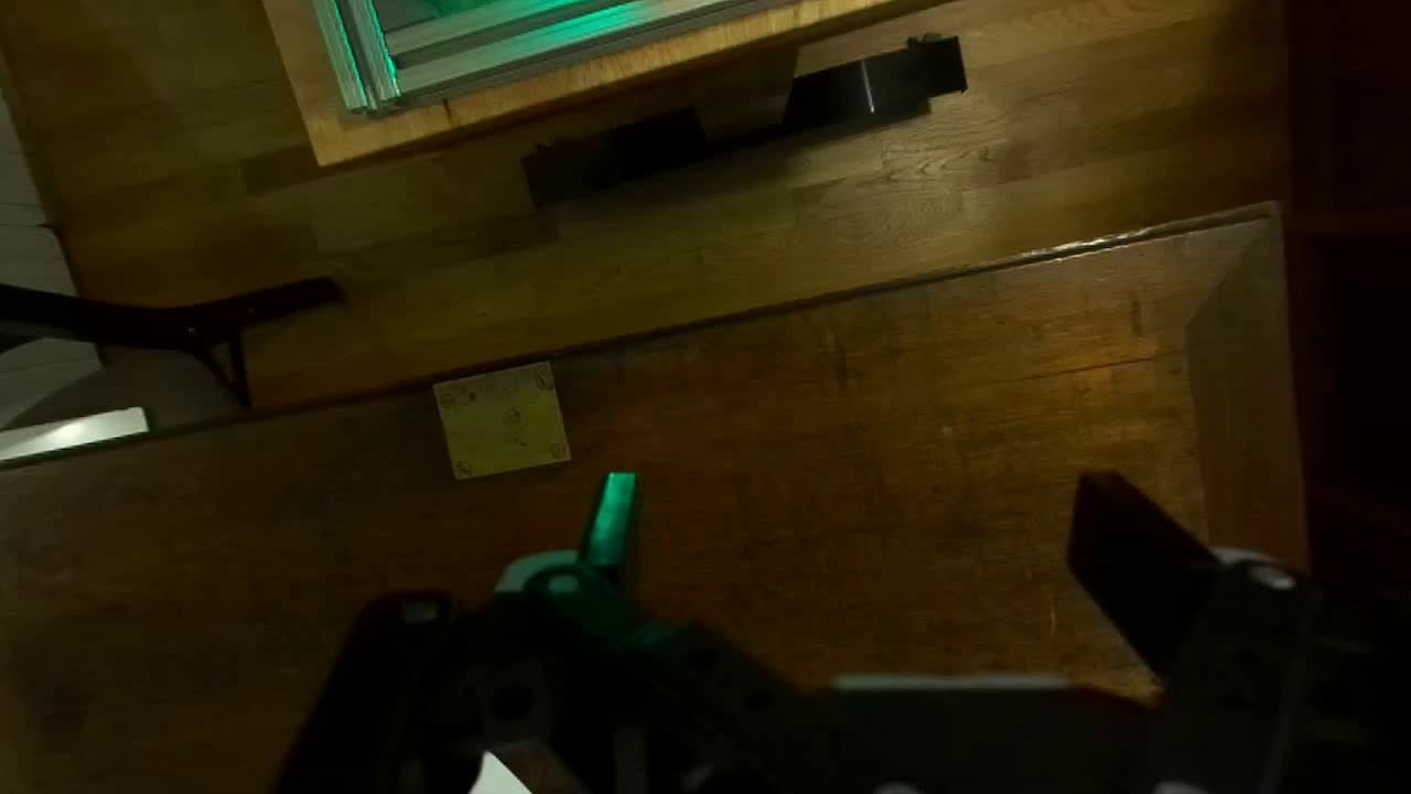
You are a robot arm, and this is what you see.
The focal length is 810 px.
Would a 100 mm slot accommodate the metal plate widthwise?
yes

